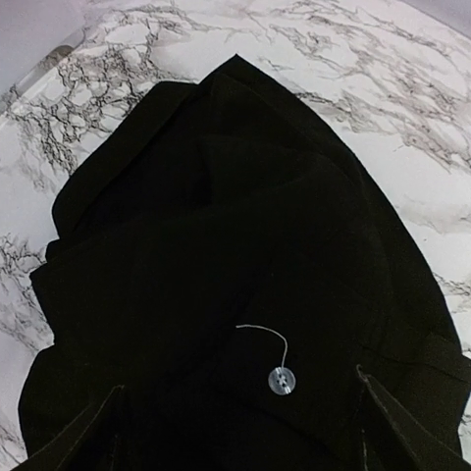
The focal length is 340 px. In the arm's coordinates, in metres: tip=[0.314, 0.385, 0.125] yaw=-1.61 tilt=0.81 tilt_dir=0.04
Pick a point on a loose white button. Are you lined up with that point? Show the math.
Loose white button: at (283, 381)
Spot straight below the gripper: (237, 392)
Gap right in the picture ≈ 0.018 m
Gap up in the picture ≈ 0.004 m
Picture right, in the arm's axes = (cos(yaw), sin(yaw)) = (cos(-1.61), sin(-1.61)) = (-0.039, -0.999)
Picture up, in the arm's axes = (-sin(yaw), cos(yaw)) = (0.999, -0.039)
Move = gap right × picture right + gap up × picture up = 0.018 × (-0.039, -0.999) + 0.004 × (0.999, -0.039) = (0.003, -0.018) m
Target = tip + move = (0.314, 0.385) + (0.003, -0.018) = (0.317, 0.367) m
Length of the move = √(0.003² + (-0.018)²) = 0.018 m
Lined up (within 0.02 m)? 0.018 < 0.02, so yes
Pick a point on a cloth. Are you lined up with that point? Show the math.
Cloth: at (217, 246)
Spot straight below the gripper: (237, 392)
Gap right in the picture ≈ -0.009 m
Gap up in the picture ≈ 0.063 m
Picture right, in the arm's axes = (cos(yaw), sin(yaw)) = (cos(-1.61), sin(-1.61)) = (-0.039, -0.999)
Picture up, in the arm's axes = (-sin(yaw), cos(yaw)) = (0.999, -0.039)
Move = gap right × picture right + gap up × picture up = -0.009 × (-0.039, -0.999) + 0.063 × (0.999, -0.039) = (0.063, 0.007) m
Target = tip + move = (0.314, 0.385) + (0.063, 0.007) = (0.377, 0.392) m
Length of the move = √(0.063² + 0.007²) = 0.063 m
Lined up (within 0.02 m)? 0.063 ≥ 0.02, so no
